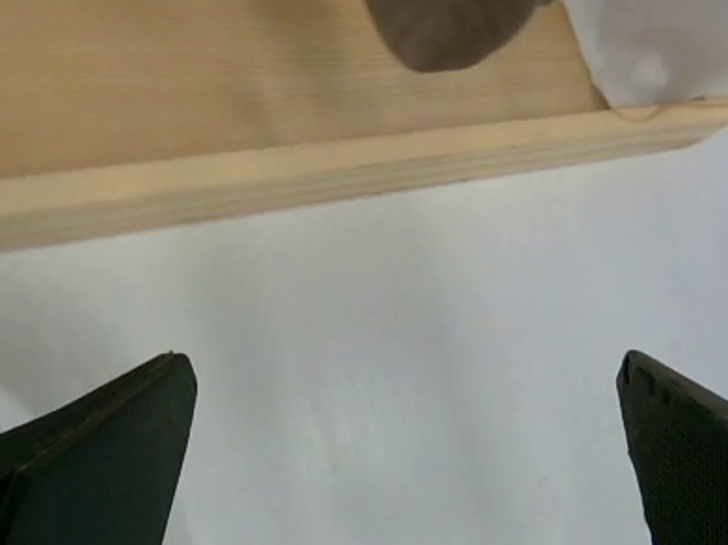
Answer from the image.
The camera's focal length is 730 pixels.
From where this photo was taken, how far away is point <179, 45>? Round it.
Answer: 0.40 m
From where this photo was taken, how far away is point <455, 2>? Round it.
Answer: 0.29 m
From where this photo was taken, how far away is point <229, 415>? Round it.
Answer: 0.36 m
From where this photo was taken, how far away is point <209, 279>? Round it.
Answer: 0.37 m
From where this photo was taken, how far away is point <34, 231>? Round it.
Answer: 0.32 m
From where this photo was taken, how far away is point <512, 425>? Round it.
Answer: 0.42 m
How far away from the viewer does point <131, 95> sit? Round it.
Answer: 0.38 m
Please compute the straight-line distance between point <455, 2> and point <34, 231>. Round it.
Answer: 0.20 m
